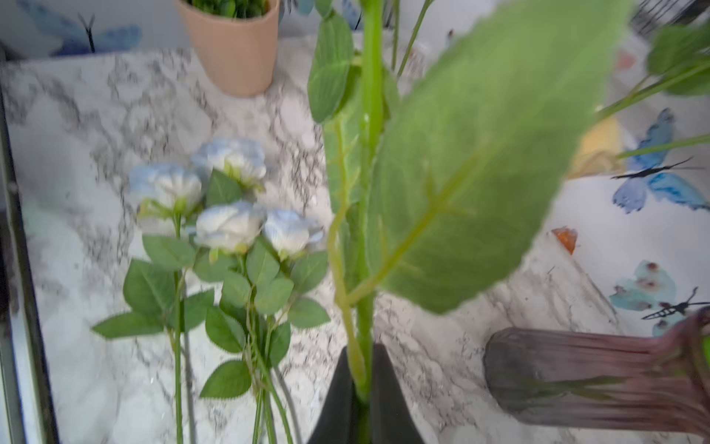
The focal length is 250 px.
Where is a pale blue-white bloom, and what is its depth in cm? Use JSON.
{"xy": [292, 232], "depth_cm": 28.1}
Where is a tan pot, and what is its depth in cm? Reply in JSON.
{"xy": [235, 45], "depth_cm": 32.9}
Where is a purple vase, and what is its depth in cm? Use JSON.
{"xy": [560, 378], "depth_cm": 25.1}
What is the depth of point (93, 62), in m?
0.382
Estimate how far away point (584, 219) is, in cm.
45.2
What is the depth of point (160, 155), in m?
0.348
